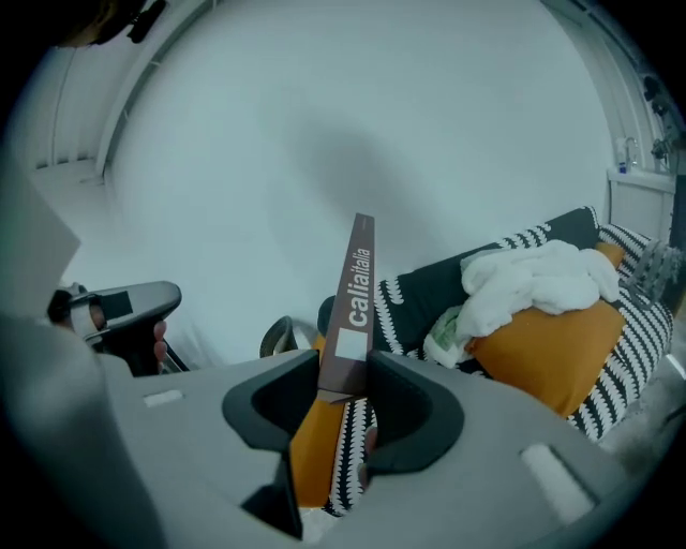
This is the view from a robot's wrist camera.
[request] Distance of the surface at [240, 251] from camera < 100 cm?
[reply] yes
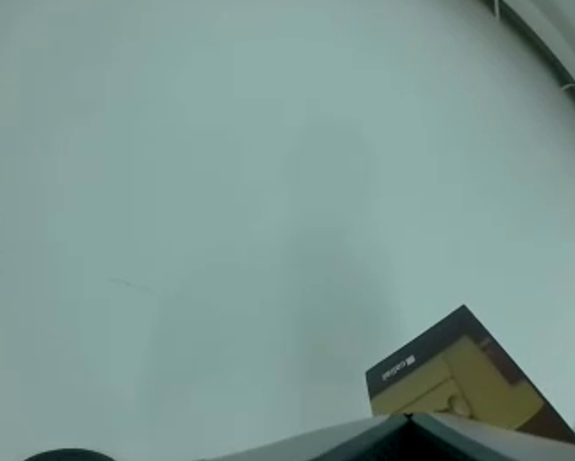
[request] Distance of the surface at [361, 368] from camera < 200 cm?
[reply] yes
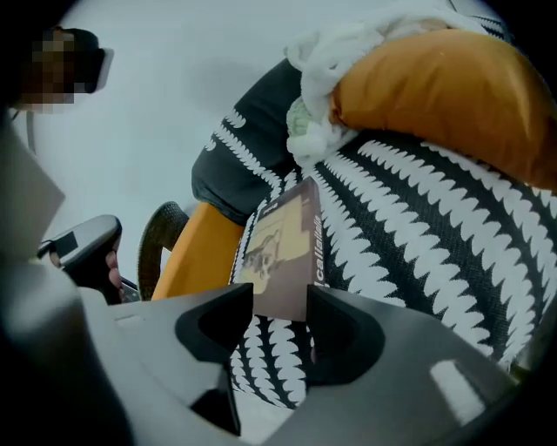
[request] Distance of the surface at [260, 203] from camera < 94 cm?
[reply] yes
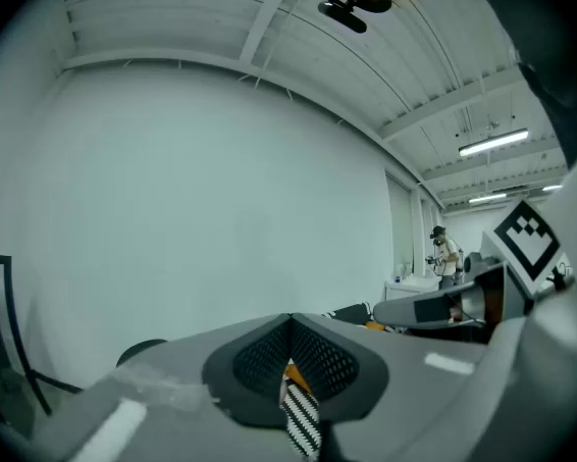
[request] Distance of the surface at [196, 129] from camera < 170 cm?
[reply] yes
